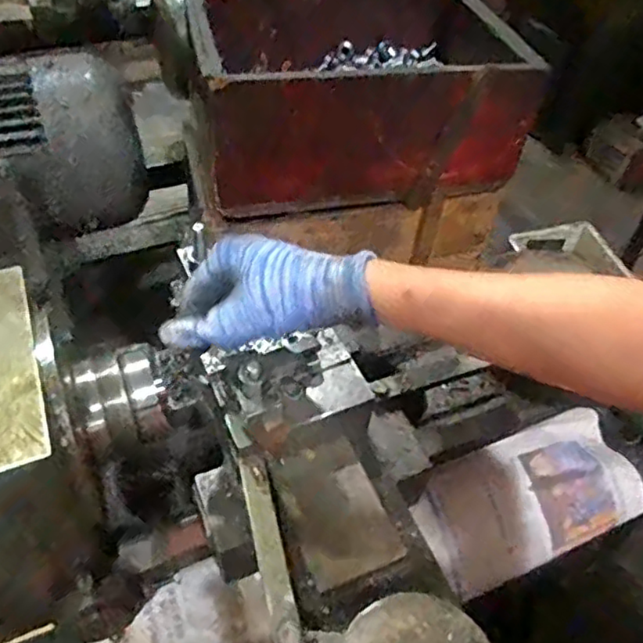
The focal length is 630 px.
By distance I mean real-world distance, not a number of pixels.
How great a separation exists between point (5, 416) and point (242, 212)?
362 mm

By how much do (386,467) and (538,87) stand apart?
0.413m

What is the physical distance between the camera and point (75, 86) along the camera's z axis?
24.51 inches

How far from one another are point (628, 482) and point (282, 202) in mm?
463

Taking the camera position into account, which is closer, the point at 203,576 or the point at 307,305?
the point at 307,305

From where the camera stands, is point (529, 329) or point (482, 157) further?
point (482, 157)

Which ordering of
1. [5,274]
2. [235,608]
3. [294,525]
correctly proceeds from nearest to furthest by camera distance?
1. [5,274]
2. [294,525]
3. [235,608]

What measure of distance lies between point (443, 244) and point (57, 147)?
44.6 centimetres

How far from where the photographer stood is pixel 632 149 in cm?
224.6

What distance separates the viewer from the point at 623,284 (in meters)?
0.360

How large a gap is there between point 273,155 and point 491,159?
249 millimetres

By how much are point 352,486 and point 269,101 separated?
14.06 inches

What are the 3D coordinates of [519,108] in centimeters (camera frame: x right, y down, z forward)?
(20.7, -22.4, 64.7)

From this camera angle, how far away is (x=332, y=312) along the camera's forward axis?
1.244 feet

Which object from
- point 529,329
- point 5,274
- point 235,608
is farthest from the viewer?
point 235,608

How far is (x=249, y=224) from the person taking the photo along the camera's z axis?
2.193 ft

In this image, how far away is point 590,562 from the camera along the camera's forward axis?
2.048ft

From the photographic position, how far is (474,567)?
60.0 centimetres

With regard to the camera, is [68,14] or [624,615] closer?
[624,615]

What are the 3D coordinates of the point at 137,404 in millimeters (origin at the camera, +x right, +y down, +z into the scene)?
(-123, 54, 420)

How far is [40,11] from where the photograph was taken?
3.605 feet

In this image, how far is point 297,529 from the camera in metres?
0.460

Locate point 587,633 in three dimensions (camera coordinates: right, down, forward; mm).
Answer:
(242, 283, 593)
